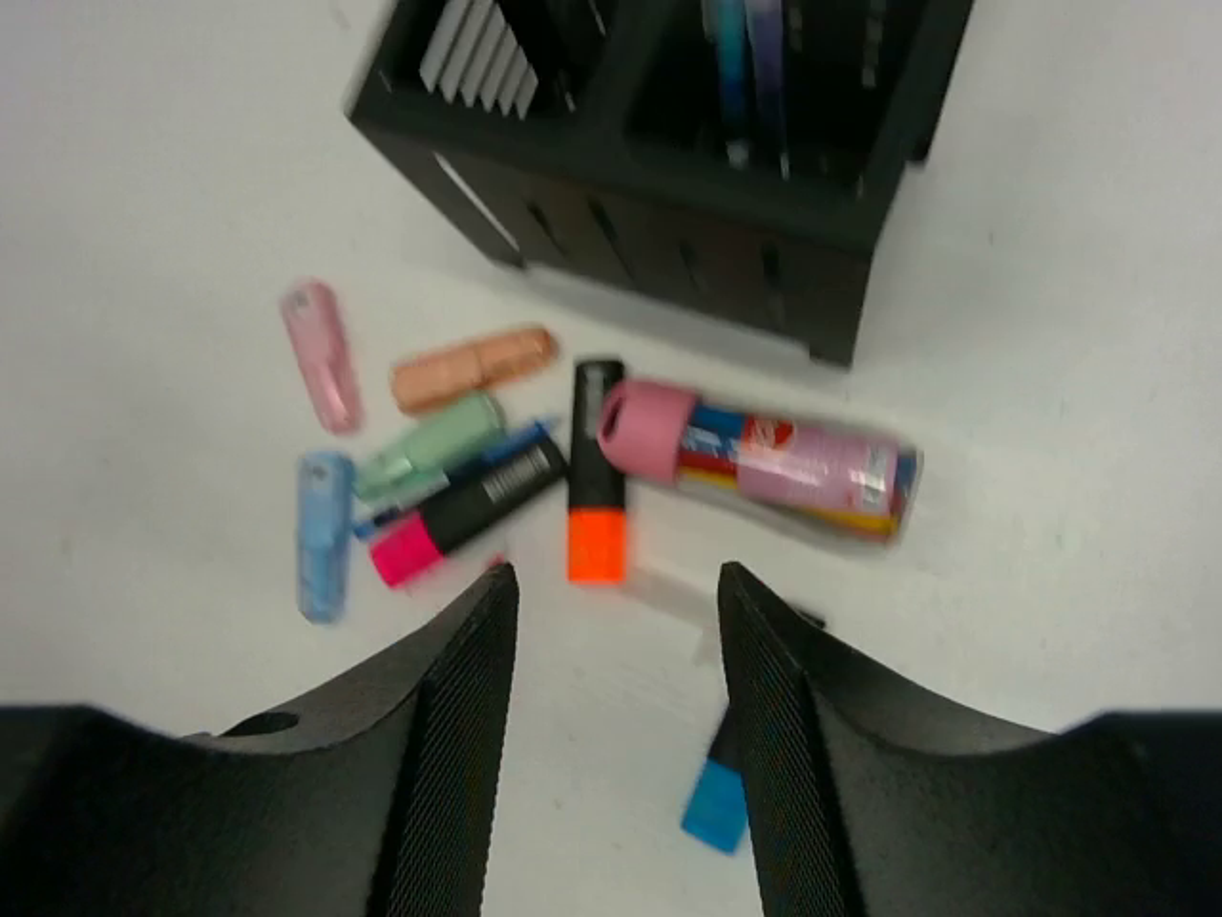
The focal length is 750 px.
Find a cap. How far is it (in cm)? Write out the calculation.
Position in the image: (646, 415)
Opposite edges: (630, 474), (656, 382)
Size in the image = √((656 − 630)² + (474 − 382)²) = 96 px
Real size ≈ 4.1 cm
Distance = focal length × real size ÷ size in the image = 750 × 4.1 ÷ 96 = 32.0 cm
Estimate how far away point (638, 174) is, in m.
0.230
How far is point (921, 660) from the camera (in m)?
0.313
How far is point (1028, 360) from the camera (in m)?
0.319
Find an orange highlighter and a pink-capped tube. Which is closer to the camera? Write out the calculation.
Orange highlighter: at (596, 482), depth ≈ 34.0 cm
Pink-capped tube: at (308, 306), depth ≈ 39.2 cm
Depths: 34.0 < 39.2
Closer to the camera: orange highlighter
